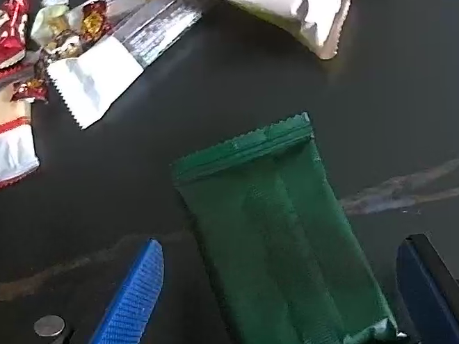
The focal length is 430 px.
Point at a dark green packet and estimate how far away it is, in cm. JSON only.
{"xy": [302, 302], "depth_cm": 11.9}
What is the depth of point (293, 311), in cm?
11.7
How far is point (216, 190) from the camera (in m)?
0.142
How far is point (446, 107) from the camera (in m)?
0.163
